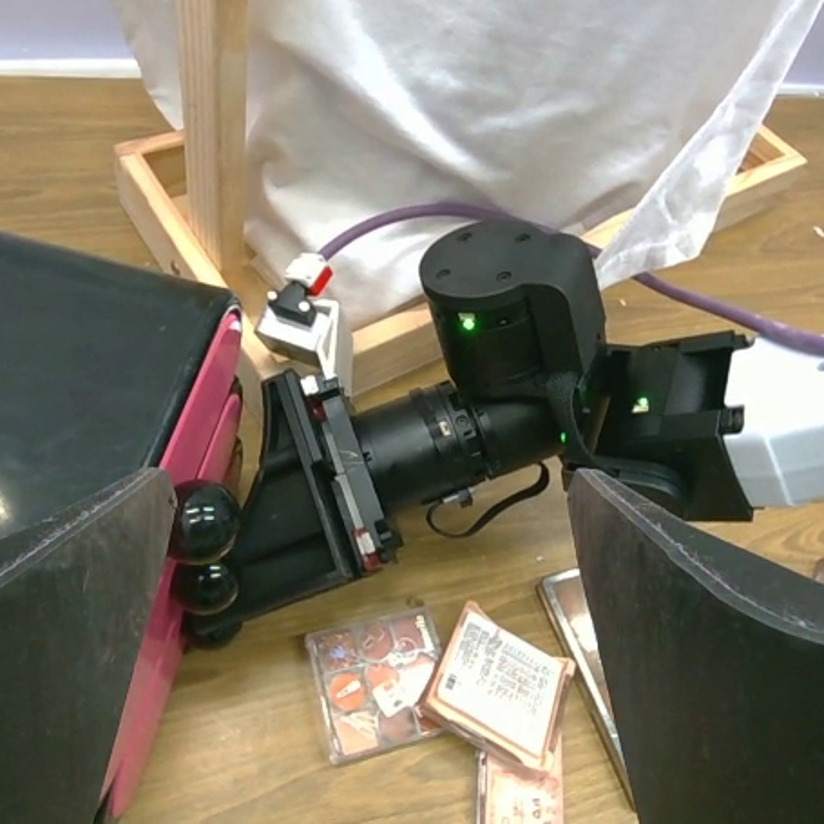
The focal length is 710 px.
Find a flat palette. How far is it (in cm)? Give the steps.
Position in the image: (368, 680)
Edge pixels: (368, 619), (395, 747)
Apparent span = sqrt((395 - 368)**2 + (747 - 619)**2) = 131 px
Real span ~ 6.5 cm
Distance from the camera = focal length * real span / apparent span = 710 * 6.5 / 131 = 35.2 cm
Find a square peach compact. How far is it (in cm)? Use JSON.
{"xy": [495, 683], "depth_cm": 36.7}
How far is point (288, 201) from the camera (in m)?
0.452
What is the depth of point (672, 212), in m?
0.339
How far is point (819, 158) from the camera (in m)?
0.767
